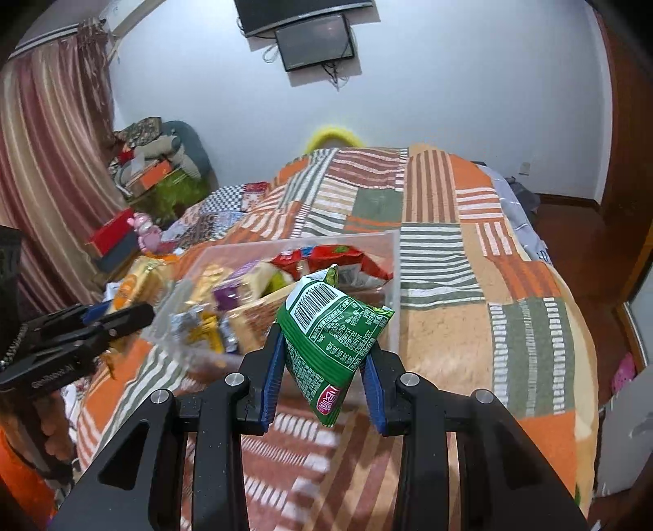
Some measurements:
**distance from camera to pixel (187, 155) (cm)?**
141.1 cm

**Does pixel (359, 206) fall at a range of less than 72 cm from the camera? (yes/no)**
yes

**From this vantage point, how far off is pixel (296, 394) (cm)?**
21.2 cm

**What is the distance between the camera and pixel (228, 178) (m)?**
1.681 m

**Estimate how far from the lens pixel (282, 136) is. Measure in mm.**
1414 mm

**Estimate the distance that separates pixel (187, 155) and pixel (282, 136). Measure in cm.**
65.8 cm

